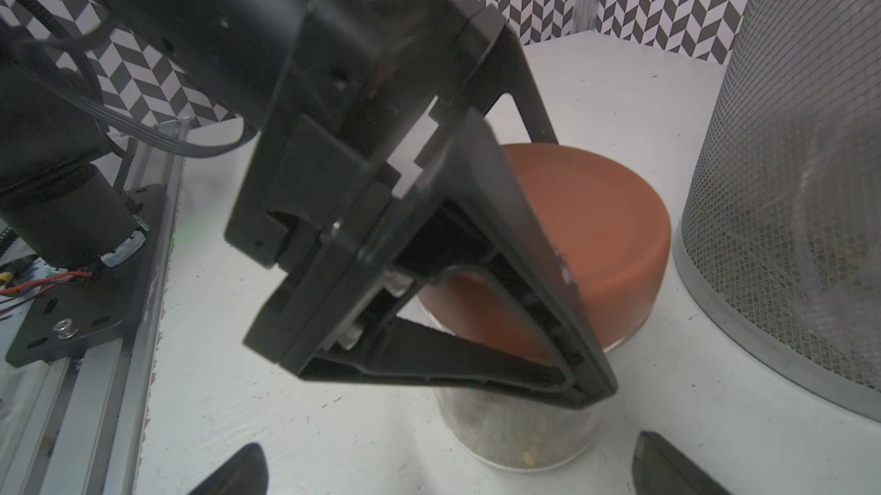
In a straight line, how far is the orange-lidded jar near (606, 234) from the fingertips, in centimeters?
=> 8 cm
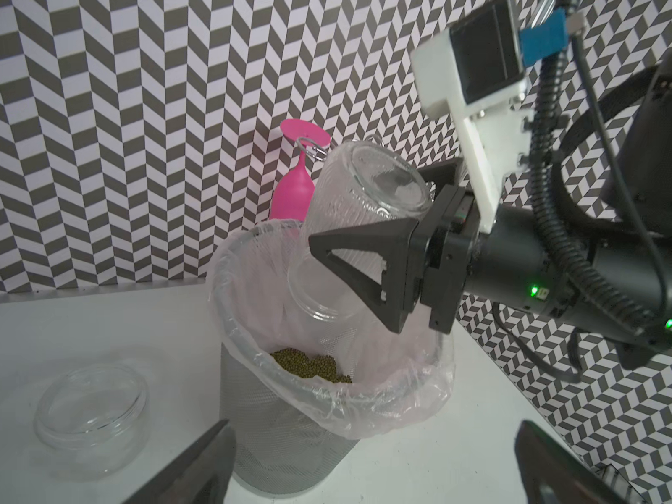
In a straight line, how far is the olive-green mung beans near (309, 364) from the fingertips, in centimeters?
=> 36 cm
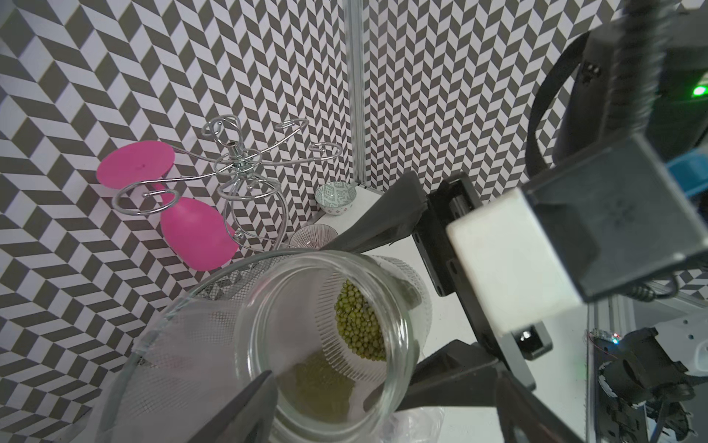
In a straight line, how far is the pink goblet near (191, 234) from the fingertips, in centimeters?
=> 35 cm
